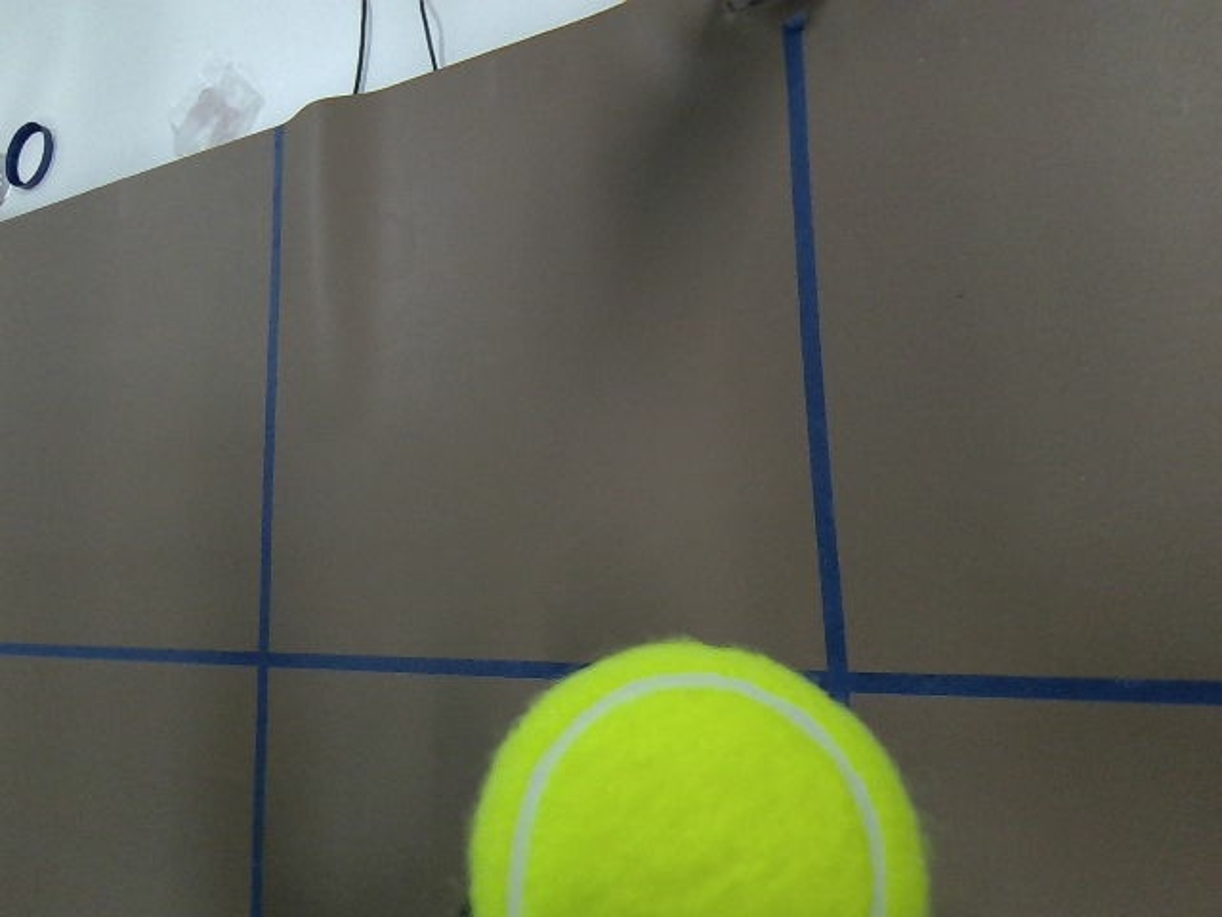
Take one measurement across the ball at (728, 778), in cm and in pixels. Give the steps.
Real span ≈ 6.8 cm
Edges: (485, 778), (900, 778)
Span in pixels = 900 − 485 = 415 px
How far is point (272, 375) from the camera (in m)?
0.662
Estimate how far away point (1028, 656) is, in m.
0.411
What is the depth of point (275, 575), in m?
0.648
